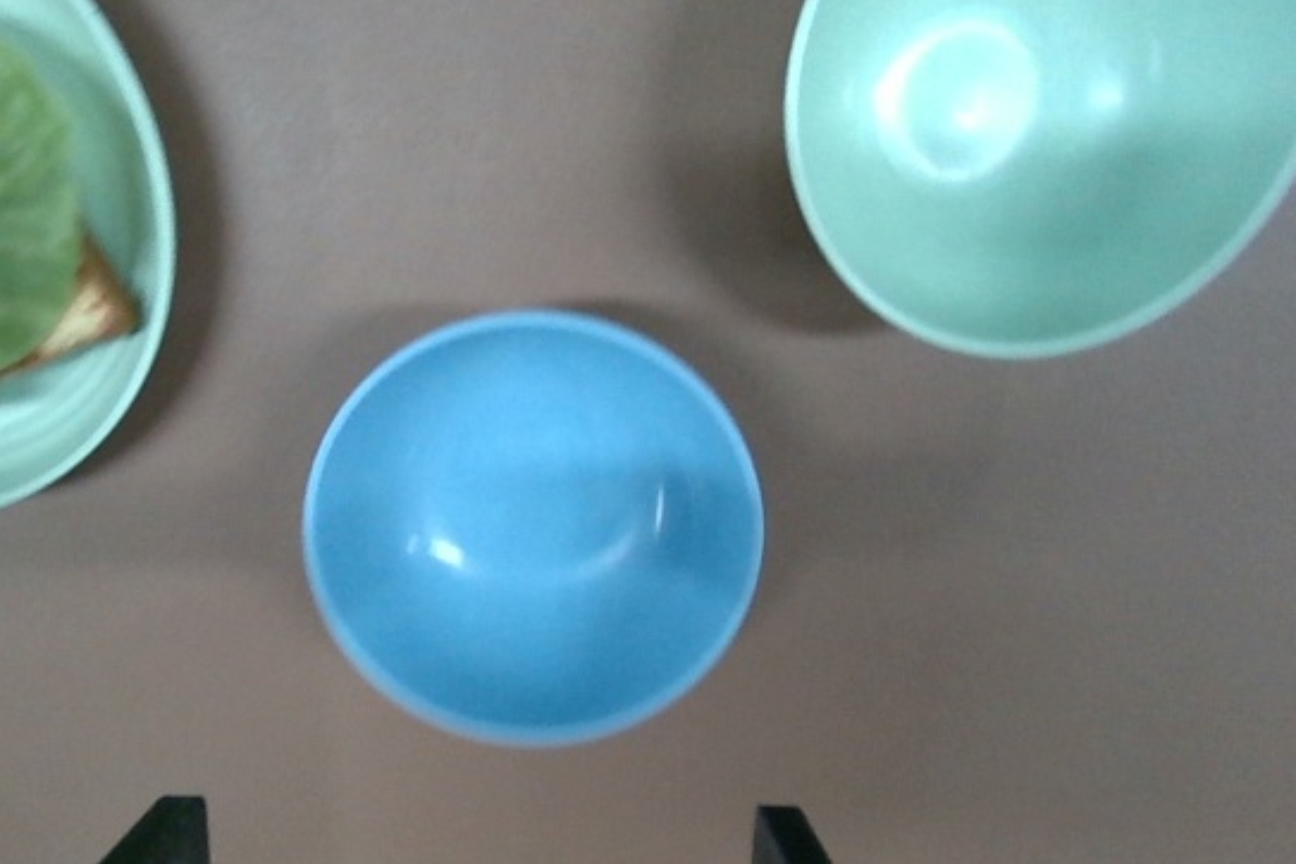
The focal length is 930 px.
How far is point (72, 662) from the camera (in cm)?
35.0
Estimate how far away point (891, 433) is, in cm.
31.9
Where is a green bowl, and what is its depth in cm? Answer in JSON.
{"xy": [1044, 113], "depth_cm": 27.8}
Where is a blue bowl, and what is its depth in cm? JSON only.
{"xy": [535, 519], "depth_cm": 31.8}
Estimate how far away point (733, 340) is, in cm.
30.9
